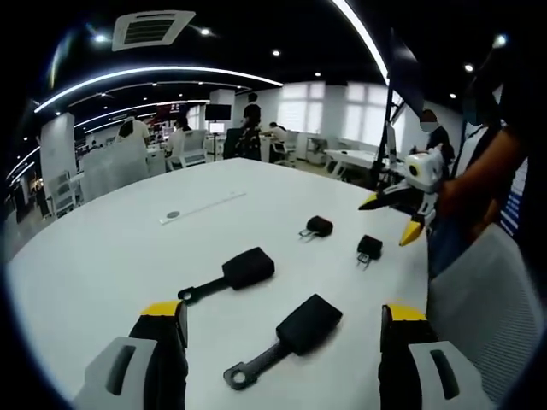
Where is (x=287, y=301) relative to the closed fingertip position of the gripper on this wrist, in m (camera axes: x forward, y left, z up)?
(0.128, -0.003, -0.060)

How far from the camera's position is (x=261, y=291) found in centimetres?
25.7

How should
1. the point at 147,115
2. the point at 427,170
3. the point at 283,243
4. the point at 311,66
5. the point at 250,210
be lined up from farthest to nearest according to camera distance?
the point at 147,115 > the point at 311,66 > the point at 250,210 > the point at 283,243 > the point at 427,170

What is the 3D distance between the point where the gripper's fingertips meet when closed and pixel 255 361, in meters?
0.11

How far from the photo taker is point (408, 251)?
14.20 inches

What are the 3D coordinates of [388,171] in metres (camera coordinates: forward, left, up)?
(0.836, -0.572, 0.266)

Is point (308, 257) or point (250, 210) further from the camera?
point (250, 210)

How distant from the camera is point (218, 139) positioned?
3441mm

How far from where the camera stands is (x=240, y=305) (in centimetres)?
23.1

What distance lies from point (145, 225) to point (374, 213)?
67.9 centimetres

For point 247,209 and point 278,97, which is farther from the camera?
point 278,97

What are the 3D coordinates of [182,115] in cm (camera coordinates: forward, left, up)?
(227.1, 164.5, 171.7)

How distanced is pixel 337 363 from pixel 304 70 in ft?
16.71

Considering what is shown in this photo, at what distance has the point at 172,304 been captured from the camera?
0.268 feet

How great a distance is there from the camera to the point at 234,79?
12.951ft

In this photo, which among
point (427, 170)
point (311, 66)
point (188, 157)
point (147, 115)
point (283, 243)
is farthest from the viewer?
point (147, 115)

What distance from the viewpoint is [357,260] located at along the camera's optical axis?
1.081 feet

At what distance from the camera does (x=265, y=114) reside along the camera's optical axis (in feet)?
15.97

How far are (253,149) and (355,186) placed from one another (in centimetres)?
252.3

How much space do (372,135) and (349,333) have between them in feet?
13.85

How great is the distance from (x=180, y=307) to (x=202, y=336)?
0.475 feet

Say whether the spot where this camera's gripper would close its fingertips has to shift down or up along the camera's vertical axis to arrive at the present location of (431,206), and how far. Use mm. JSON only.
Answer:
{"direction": "up", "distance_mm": 83}

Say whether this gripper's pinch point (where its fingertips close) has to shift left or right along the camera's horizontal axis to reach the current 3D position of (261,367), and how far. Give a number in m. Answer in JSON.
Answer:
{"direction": "left", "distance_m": 0.027}

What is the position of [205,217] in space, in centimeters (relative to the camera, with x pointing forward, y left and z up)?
(44.3, 20.2, 0.8)

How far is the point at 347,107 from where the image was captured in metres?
3.46

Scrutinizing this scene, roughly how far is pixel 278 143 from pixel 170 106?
254.3 centimetres

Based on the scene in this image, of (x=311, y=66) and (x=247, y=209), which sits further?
(x=311, y=66)
